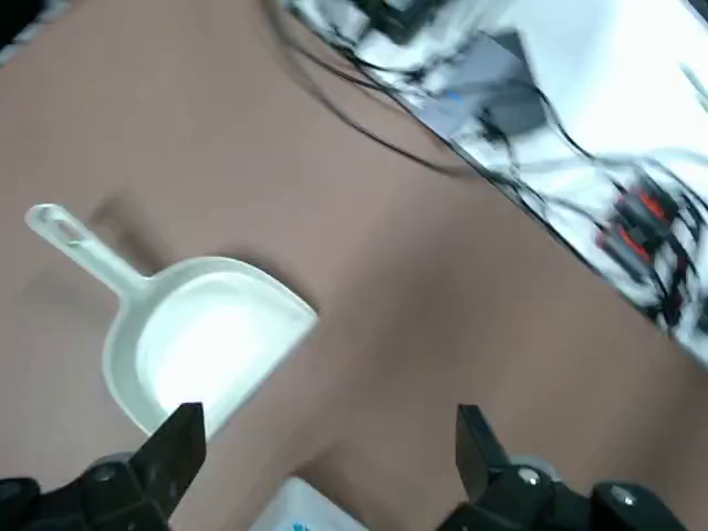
Q1. From the camera, how far is the dustpan @ x=200, y=344? Reply in plain English.
A1. It's about 20.9 in away.

Q2. Let me know the depth of point x=512, y=197. Reply in plain English.
A2. Somewhere near 24.2 in.

Q3. What distance separates point x=460, y=246 from the camera? Reply in plain English.
A3. Depth: 23.5 in.

Q4. distance camera point x=154, y=381
Reply in plain English.
A4. Depth: 20.4 in.

Q5. Point x=168, y=162 — depth? Reply in plain English.
A5. I'd estimate 21.3 in.

Q6. How far does the camera sit from point x=14, y=310? Reply in plain English.
A6. Around 19.6 in.

